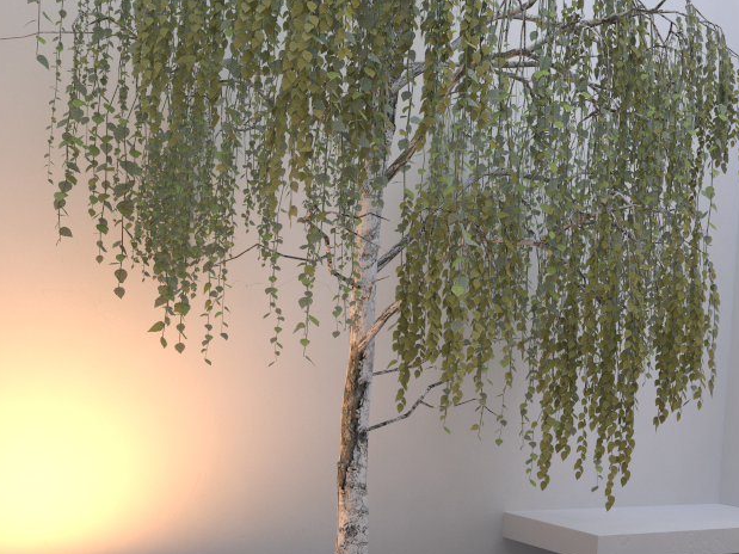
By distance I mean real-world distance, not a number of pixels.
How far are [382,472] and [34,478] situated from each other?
1.11m

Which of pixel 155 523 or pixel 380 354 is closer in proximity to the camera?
pixel 155 523

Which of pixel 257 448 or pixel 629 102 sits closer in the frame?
pixel 629 102

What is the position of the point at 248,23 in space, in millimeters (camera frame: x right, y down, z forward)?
(-248, -531, 2398)

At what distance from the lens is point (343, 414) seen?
3268mm

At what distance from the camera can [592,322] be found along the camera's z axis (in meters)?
2.46

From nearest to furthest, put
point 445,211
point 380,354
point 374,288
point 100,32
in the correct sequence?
point 445,211
point 100,32
point 374,288
point 380,354

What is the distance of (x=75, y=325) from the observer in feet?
11.6

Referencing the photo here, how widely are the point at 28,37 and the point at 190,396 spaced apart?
118 cm

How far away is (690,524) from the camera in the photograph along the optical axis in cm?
370

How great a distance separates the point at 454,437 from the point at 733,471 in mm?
1417

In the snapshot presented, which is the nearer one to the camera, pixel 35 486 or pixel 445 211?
pixel 445 211

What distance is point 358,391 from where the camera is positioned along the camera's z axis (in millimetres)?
3262

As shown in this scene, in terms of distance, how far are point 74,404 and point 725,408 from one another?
2.71 meters

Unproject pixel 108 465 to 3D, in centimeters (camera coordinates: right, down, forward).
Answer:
(-80, 61, 353)

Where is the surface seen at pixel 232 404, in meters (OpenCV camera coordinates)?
(-0.45, 0.44, 3.68)

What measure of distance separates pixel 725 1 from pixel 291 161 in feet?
10.1

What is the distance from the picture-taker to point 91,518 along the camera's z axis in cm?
350

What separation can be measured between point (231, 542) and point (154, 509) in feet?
0.90

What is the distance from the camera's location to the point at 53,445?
348 centimetres

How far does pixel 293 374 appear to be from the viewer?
12.3 ft

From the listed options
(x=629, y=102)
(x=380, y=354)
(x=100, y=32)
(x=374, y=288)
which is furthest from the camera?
(x=380, y=354)

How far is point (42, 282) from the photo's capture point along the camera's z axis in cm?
351
